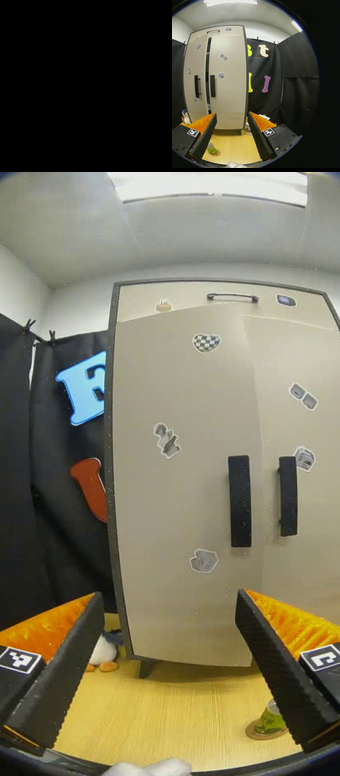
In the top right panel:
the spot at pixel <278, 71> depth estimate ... 1187 mm.
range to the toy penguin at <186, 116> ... 379 mm.
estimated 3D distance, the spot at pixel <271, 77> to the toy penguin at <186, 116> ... 1375 mm.
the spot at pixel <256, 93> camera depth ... 1097 mm.
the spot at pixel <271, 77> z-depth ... 1177 mm.
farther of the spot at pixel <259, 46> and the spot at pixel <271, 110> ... The spot at pixel <271, 110>.
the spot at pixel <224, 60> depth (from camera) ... 378 mm.
